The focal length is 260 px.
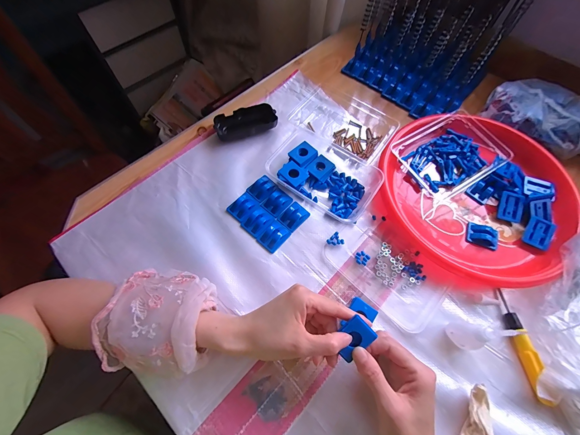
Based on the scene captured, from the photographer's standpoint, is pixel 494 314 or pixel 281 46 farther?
pixel 281 46

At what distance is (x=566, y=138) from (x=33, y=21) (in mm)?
1299

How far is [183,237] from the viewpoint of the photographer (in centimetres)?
38.9

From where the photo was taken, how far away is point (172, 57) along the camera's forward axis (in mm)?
1044

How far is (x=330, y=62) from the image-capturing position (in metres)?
0.589

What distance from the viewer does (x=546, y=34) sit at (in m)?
0.539

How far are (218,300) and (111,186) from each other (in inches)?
10.45

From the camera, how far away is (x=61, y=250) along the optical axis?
38.2 centimetres

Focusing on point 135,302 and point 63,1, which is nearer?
point 135,302

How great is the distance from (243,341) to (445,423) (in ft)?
0.825

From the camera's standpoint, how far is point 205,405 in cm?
30.6

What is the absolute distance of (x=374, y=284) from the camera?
0.376m

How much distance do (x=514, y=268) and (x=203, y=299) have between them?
0.422 meters

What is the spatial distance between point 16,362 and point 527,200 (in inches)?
26.16

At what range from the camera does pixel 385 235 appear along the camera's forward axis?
0.408m

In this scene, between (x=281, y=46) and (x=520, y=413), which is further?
(x=281, y=46)

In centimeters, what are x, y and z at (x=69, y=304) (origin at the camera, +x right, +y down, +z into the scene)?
(-24.9, 9.8, 29.6)

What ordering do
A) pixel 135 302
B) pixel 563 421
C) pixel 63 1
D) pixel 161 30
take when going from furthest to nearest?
pixel 161 30 > pixel 63 1 > pixel 563 421 > pixel 135 302

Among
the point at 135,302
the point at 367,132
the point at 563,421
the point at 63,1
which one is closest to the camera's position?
the point at 135,302

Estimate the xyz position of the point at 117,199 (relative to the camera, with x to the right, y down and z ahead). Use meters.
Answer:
(-0.276, -0.029, 0.421)

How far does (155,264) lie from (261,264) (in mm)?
154

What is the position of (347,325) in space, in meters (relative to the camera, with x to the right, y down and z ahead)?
(0.062, 0.117, 0.286)

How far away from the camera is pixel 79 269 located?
0.369m
